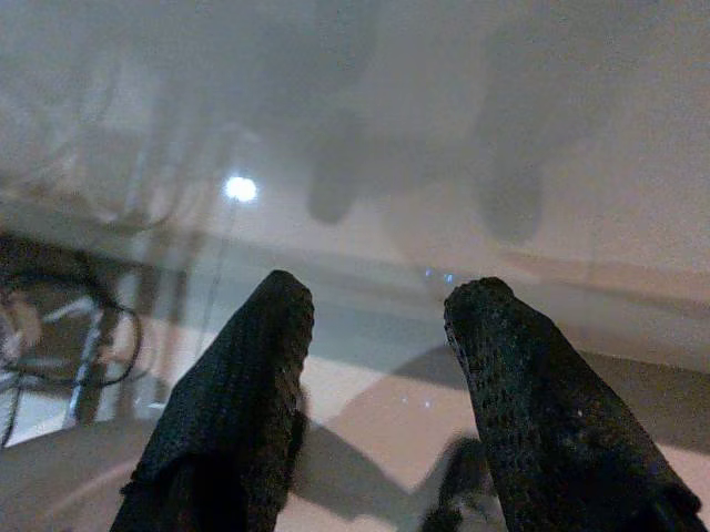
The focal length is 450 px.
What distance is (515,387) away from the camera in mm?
71

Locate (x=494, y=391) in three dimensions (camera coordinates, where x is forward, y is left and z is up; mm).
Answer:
(79, -25, -24)

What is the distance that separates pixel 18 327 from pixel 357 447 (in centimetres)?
63.2

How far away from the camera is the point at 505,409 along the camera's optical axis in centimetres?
7.4

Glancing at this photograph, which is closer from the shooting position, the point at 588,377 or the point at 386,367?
the point at 588,377

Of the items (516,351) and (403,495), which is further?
(403,495)

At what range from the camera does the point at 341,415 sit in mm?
662

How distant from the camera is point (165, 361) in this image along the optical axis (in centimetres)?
72.9

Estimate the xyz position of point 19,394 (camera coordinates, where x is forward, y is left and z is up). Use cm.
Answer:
(75.3, 56.4, -22.9)

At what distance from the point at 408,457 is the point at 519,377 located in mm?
624

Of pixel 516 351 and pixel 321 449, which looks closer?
pixel 516 351

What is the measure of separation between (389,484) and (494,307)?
635mm

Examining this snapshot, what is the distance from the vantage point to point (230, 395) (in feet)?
0.208

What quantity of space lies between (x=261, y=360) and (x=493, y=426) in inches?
1.68

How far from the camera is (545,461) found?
63 millimetres

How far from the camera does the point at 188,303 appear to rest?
736mm

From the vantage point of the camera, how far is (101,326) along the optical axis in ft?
2.468

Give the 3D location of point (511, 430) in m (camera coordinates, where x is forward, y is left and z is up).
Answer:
(0.072, -0.026, -0.028)

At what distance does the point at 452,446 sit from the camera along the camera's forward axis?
62.3 centimetres

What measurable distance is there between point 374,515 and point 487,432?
64.3 centimetres
